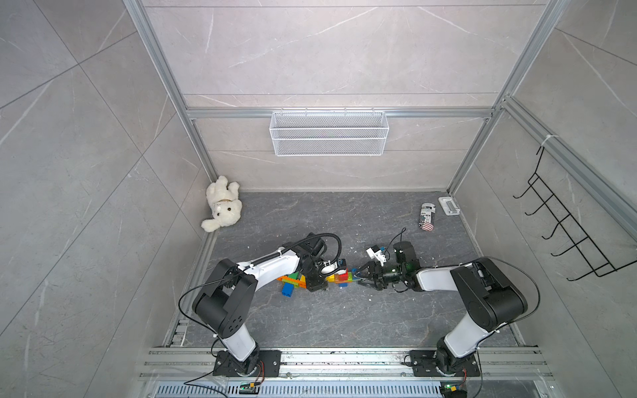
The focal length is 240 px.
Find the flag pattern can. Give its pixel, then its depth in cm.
(427, 209), 111.2 cm
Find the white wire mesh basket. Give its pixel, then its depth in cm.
(365, 136), 95.5 cm
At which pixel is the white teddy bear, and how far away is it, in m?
(223, 198), 1.093 m
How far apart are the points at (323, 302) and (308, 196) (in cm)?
53.0
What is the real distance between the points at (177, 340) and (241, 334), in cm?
41.7
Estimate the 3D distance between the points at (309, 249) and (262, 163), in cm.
58.1
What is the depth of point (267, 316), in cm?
84.7
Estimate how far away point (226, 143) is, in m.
1.063
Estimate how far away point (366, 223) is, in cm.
111.1
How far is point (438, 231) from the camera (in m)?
1.079
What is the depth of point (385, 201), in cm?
119.1
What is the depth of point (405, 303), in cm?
87.4
